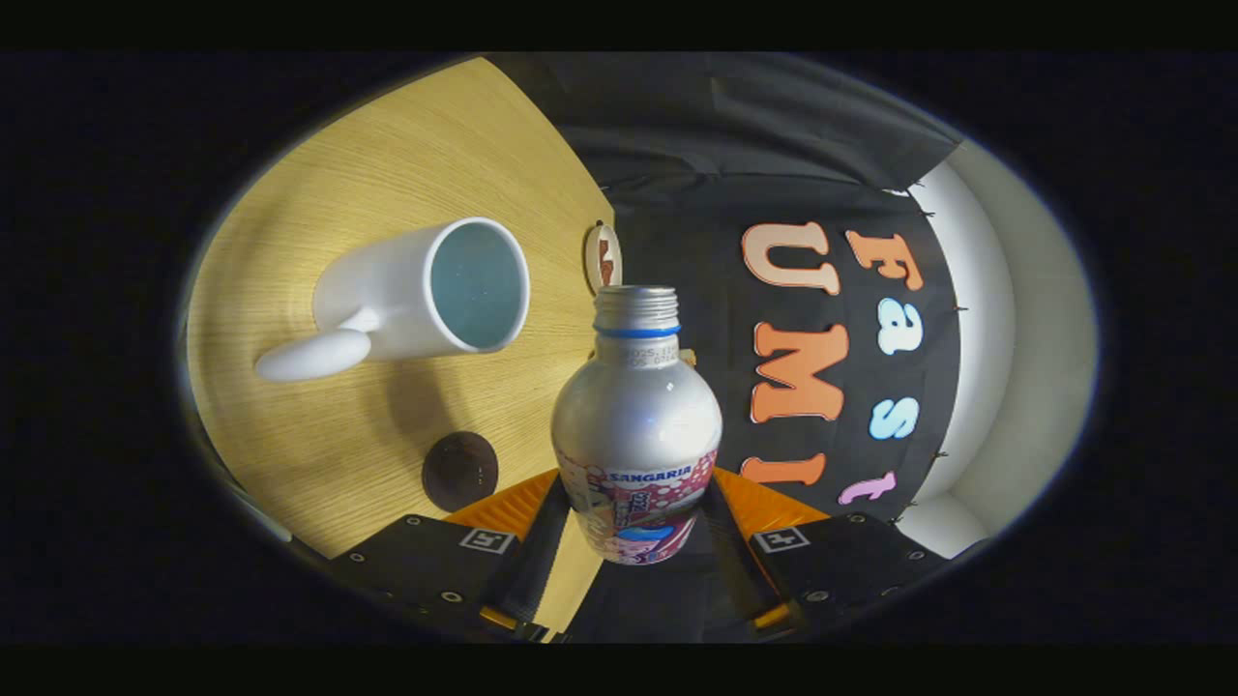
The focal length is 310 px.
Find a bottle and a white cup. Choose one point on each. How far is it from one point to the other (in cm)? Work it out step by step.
Bottle: pixel (638, 414), depth ≈ 9.8 cm
White cup: pixel (419, 296), depth ≈ 9.8 cm
Difference across the image ≈ 9.6 cm
Depth difference = 9.8 - 9.8 = 0.0 cm
Straight-line distance = √(difference across the image² + depth difference²) = √(9.6² + 0.0²) = 9.6 cm
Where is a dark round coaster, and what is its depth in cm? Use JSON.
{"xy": [461, 462], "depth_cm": 24.8}
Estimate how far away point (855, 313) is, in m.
0.78
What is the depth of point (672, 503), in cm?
10.8
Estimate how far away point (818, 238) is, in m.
0.79
